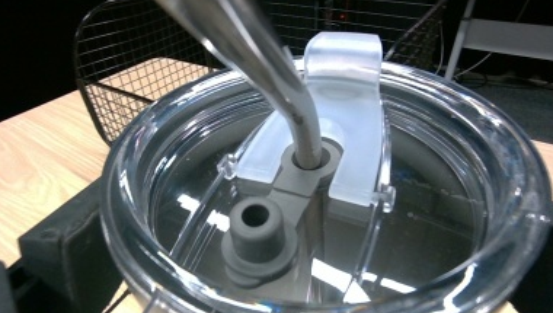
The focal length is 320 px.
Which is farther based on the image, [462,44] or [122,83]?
[462,44]

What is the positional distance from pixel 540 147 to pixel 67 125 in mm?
622

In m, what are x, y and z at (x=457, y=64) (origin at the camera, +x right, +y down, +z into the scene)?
(1.073, -0.544, 1.879)

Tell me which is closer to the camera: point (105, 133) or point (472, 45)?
point (105, 133)

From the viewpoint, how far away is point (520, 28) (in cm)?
156.5

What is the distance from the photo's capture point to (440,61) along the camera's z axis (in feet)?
6.213

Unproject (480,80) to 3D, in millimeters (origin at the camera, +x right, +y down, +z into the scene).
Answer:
(1241, -460, 1926)

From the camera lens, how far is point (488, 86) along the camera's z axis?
186.6cm

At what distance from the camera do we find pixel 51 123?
45.9 centimetres

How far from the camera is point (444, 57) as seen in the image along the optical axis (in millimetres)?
1873

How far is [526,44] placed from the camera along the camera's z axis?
1570mm

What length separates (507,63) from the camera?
1893 millimetres

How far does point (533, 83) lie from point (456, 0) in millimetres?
733

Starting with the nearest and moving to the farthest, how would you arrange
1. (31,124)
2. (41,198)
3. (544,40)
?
1. (41,198)
2. (31,124)
3. (544,40)

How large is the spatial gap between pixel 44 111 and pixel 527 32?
6.527ft

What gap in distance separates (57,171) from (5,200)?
2.23 inches

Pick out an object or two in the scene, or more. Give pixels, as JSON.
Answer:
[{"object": "clear lid", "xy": [328, 222]}, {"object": "bent metal straw", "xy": [269, 69]}]

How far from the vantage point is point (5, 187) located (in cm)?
35.4
